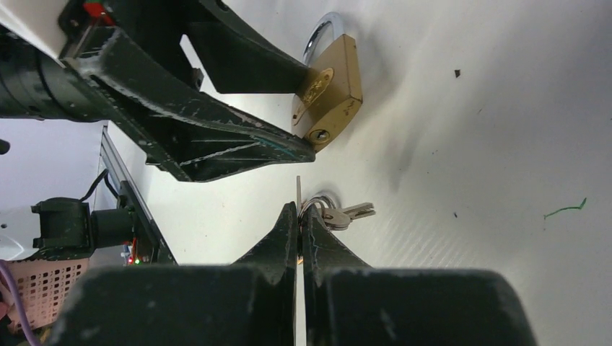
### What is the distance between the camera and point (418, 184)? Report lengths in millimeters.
182

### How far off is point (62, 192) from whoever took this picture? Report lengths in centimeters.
74.0

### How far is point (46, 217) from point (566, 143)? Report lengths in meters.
0.563

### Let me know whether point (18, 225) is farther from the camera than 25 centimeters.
Yep.

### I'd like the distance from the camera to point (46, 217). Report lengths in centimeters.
43.0

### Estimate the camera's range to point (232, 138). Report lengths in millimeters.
174

